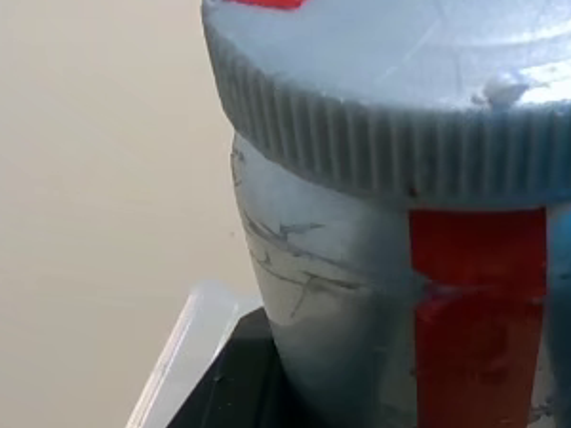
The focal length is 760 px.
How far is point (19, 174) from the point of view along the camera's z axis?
0.40m

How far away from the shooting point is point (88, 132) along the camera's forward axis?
42.9 centimetres

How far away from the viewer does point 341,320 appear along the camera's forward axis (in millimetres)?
78

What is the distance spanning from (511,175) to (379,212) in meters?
0.01

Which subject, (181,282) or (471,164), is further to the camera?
(181,282)

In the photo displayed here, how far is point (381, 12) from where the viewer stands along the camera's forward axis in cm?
7.1

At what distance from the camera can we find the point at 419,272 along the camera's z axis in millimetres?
70

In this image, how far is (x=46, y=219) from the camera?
0.36 meters

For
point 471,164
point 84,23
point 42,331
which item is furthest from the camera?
point 84,23

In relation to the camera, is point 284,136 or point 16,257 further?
point 16,257

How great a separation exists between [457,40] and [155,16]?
1.698 ft

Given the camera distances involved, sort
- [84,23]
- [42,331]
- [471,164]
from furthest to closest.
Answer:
[84,23] > [42,331] > [471,164]

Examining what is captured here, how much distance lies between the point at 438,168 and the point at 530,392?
0.03 metres

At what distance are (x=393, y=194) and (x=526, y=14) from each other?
0.070 feet

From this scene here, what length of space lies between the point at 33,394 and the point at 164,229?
10.0 centimetres

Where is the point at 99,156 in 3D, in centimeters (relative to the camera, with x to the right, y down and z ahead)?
(-9.3, -2.8, 40.7)

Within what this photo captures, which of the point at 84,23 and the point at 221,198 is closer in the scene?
the point at 221,198

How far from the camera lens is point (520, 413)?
8.0 cm

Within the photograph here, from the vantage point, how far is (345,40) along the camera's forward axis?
68mm

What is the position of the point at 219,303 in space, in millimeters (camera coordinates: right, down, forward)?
(-26, 36, 308)

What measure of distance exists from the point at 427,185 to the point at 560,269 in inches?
0.67

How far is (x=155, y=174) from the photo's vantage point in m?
0.39

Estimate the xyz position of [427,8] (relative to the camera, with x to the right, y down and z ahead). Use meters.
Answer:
(0.013, -0.019, 0.070)
